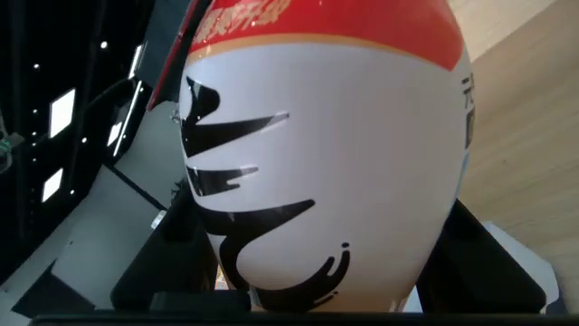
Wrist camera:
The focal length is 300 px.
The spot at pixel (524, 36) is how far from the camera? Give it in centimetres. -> 35.5 centimetres.
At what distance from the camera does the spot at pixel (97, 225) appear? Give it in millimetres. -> 683 millimetres.
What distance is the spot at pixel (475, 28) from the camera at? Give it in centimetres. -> 37.5 centimetres.
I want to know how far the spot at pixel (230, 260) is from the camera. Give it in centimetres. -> 7.6 centimetres.
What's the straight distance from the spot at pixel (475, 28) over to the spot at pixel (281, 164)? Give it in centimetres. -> 43.1 centimetres.
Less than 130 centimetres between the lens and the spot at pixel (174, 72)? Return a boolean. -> False
